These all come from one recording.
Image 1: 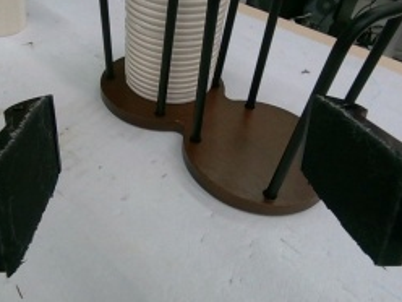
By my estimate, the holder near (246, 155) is 9.9 inches from the camera.
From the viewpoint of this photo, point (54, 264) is 7.2 inches away.
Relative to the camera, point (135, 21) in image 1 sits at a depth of 9.6 inches.
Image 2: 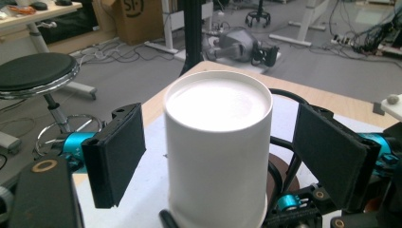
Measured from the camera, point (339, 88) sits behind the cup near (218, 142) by 63.5 inches.
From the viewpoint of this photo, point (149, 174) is 12.0 inches away.
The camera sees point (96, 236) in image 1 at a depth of 7.9 inches.
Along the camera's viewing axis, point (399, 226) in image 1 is 3.2 inches out.
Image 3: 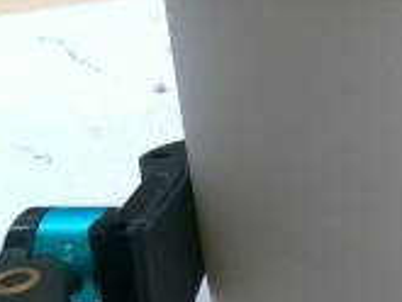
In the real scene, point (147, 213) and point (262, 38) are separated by 1.2 inches, point to point.
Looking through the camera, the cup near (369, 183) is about 2.5 inches away.
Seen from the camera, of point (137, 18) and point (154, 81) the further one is point (137, 18).
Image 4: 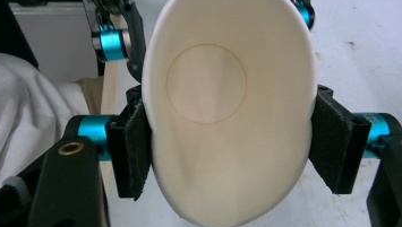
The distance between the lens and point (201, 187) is 3.9 inches.
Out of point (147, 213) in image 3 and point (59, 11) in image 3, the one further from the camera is point (59, 11) in image 3.
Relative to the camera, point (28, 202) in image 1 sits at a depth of 3.2 inches.
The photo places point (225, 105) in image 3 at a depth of 2.7 inches.
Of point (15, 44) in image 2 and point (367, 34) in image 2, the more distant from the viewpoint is point (367, 34) in image 2.
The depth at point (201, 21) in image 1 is 9.4 inches.
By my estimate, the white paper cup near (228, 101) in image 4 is 5.3 inches from the camera.
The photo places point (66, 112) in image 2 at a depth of 56.9 inches.
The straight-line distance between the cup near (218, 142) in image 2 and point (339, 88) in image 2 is 78.3 inches.
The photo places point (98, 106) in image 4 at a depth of 13.1 inches.
